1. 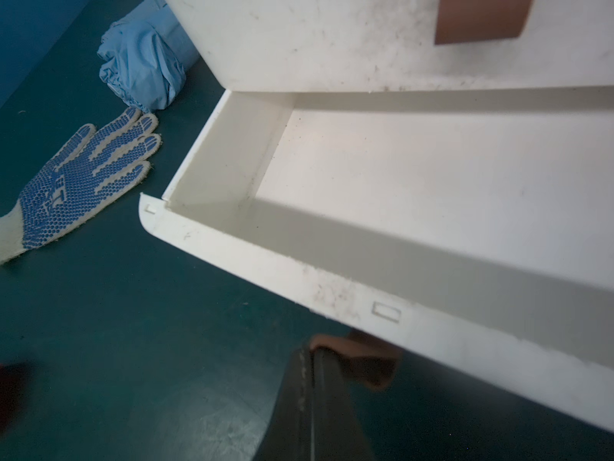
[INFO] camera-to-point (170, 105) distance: 11.7 inches
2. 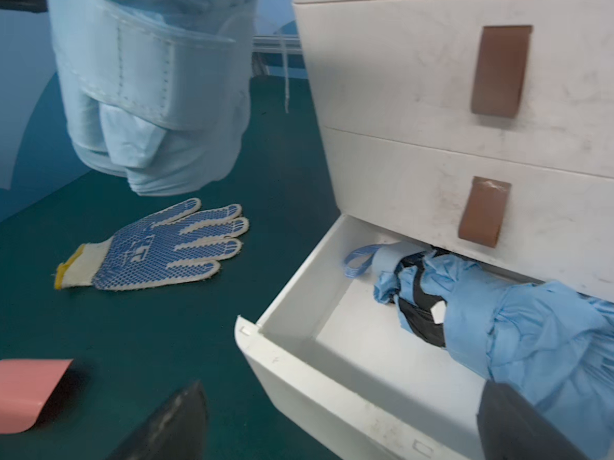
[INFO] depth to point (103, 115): 4.4 inches
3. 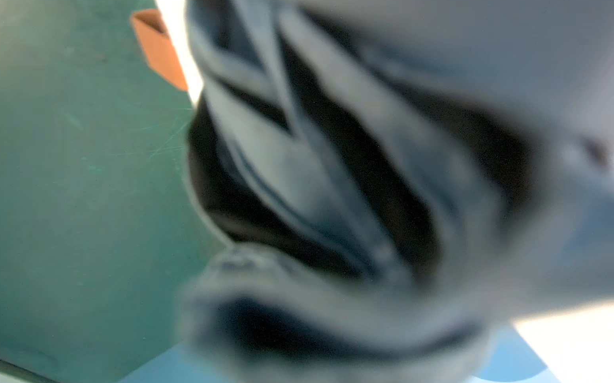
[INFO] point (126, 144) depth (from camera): 6.9 inches
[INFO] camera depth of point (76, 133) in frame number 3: 6.2 inches
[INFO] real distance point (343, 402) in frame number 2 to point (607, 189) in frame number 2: 6.7 inches
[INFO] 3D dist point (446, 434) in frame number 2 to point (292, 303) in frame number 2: 5.3 inches
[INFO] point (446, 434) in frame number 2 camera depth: 9.3 inches
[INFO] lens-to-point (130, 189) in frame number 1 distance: 10.1 inches
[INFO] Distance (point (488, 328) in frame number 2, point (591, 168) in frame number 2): 4.3 inches
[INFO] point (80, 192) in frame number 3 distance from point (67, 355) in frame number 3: 8.5 inches
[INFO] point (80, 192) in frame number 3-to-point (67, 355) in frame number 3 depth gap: 4.5 inches
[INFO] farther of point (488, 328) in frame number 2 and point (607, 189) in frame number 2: point (488, 328) in frame number 2
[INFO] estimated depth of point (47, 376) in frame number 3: 12.0 inches
